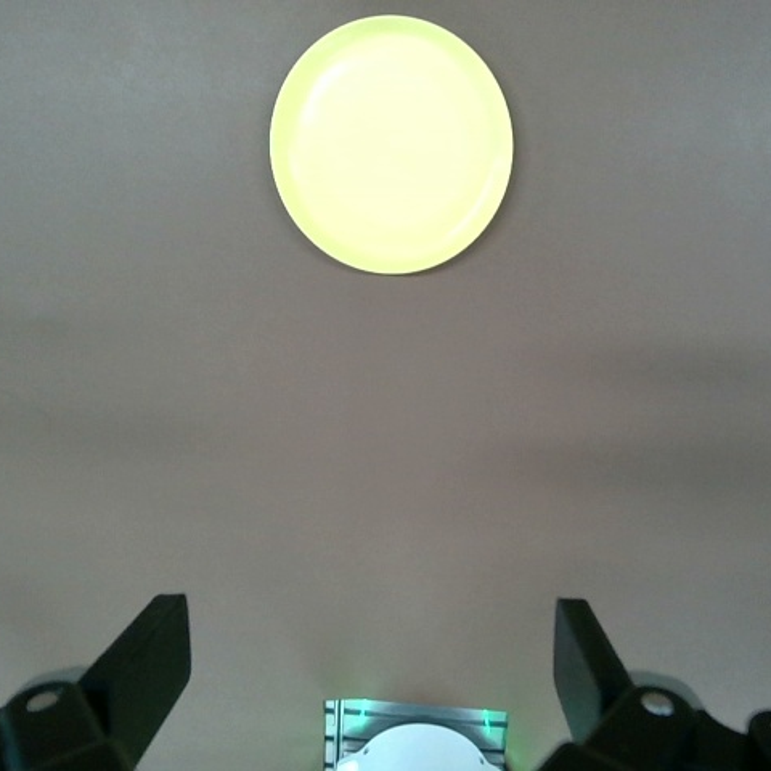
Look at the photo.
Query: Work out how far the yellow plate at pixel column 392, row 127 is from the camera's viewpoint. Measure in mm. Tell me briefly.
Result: 479 mm, roughly.
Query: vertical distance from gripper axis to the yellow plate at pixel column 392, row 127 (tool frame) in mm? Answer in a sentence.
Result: The yellow plate at pixel column 392, row 127 is 223 mm up.
